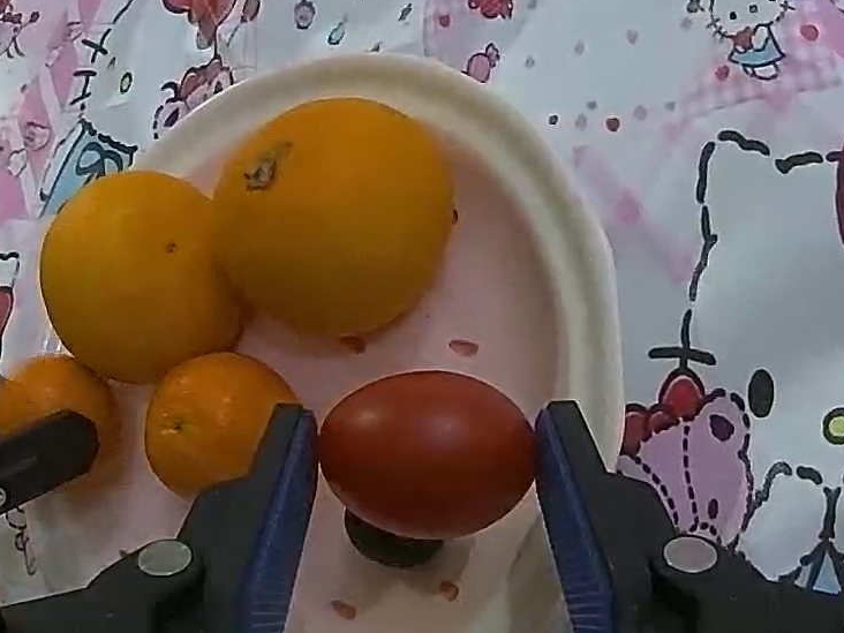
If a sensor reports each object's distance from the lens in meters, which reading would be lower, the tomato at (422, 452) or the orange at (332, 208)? the tomato
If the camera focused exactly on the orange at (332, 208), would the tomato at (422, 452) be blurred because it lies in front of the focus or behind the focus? in front of the focus
